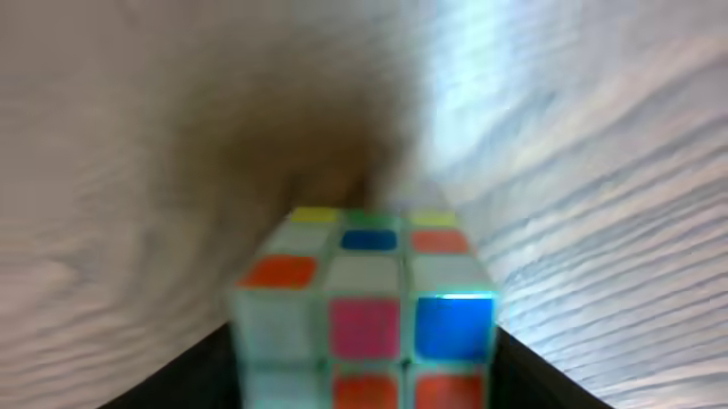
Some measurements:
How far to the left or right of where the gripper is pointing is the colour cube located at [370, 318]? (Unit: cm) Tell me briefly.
That's 0.2 cm right.
